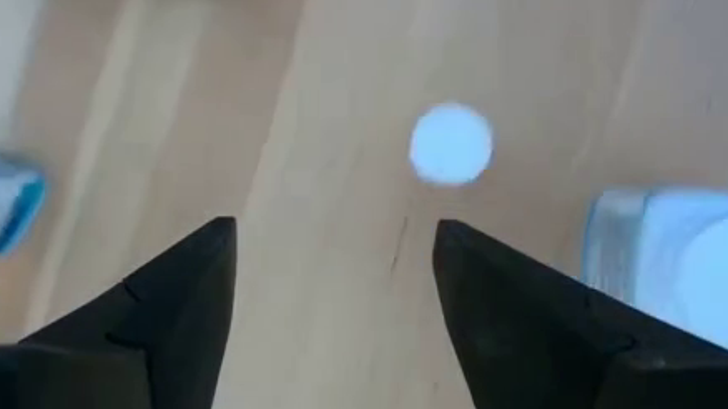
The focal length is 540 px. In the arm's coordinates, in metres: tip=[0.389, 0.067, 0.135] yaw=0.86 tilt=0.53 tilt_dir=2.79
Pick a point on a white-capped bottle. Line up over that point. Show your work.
White-capped bottle: pixel (715, 265)
Where the gripper would land: (375, 239)
Offset right in the picture ≈ 0.095 m
Offset up in the picture ≈ -0.006 m
Picture right, in the arm's axes = (cos(yaw), sin(yaw)) = (cos(0.86), sin(0.86)) = (0.652, 0.758)
Picture up, in the arm's axes = (-sin(yaw), cos(yaw)) = (-0.758, 0.652)
Move = offset right × picture right + offset up × picture up = 0.095 × (0.652, 0.758) + (-0.006) × (-0.758, 0.652) = (0.066, 0.068) m
Goal = tip + move = (0.389, 0.067) + (0.066, 0.068) = (0.455, 0.135) m
Length of the move = √(0.066² + 0.068²) = 0.095 m
Lined up already (within 0.02 m)? 0.095 ≥ 0.02, so no
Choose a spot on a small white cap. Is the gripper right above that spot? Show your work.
Small white cap: pixel (451, 145)
Where the gripper would land: (375, 239)
Offset right in the picture ≈ 0.029 m
Offset up in the picture ≈ 0.032 m
Picture right, in the arm's axes = (cos(yaw), sin(yaw)) = (cos(0.86), sin(0.86)) = (0.652, 0.758)
Picture up, in the arm's axes = (-sin(yaw), cos(yaw)) = (-0.758, 0.652)
Move = offset right × picture right + offset up × picture up = 0.029 × (0.652, 0.758) + 0.032 × (-0.758, 0.652) = (-0.005, 0.043) m
Goal = tip + move = (0.389, 0.067) + (-0.005, 0.043) = (0.384, 0.110) m
Length of the move = √((-0.005)² + 0.043²) = 0.043 m
Lined up (within 0.02 m)? 0.043 ≥ 0.02, so no
